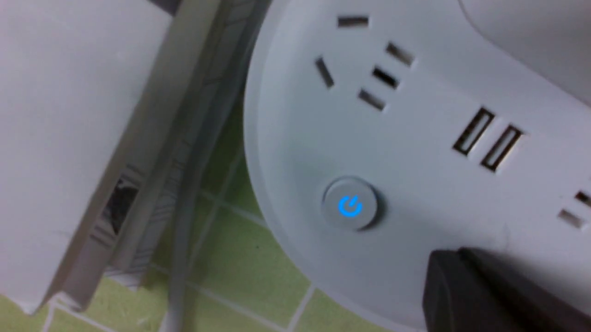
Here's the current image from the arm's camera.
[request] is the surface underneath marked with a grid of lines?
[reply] yes, pale grid lines
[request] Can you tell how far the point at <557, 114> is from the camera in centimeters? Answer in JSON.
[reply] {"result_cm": 10.6}
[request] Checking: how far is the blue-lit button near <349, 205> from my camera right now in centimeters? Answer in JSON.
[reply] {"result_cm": 11.7}
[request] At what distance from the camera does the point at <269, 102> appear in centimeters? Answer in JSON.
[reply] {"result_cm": 11.5}
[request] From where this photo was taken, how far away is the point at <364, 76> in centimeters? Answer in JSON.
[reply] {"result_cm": 10.9}
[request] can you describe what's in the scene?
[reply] a white device with a curved edge, some dark slots and a round button with a glowing blue power symbol sits on a green surface with pale lines. to the left there's a blurry light grey boxy object with a grey cable-like strip beside it. a dark, blurry shape pokes in at the bottom right.
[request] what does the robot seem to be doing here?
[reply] maybe reaching to press the power button, though it's not certain from one photo
